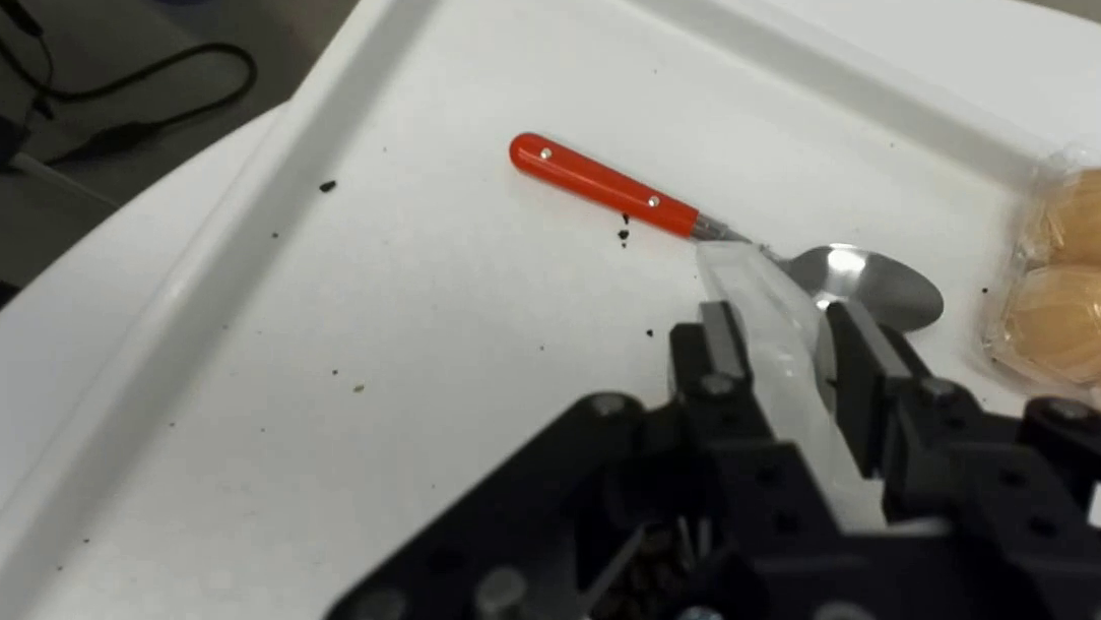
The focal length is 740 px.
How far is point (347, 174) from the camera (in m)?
0.31
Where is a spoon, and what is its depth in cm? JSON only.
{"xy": [841, 272], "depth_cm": 31.8}
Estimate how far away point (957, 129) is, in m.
0.34
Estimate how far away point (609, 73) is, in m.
0.34
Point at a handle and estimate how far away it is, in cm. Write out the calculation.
Pixel: (543, 158)
Edges: (511, 144), (695, 224)
Span in the image = √((695 - 511)² + (224 - 144)²) = 201 px
Physical span ≈ 8.4 cm
Distance from the camera = focal length · physical span / span in the image = 740 · 8.4 / 201 = 30.9 cm
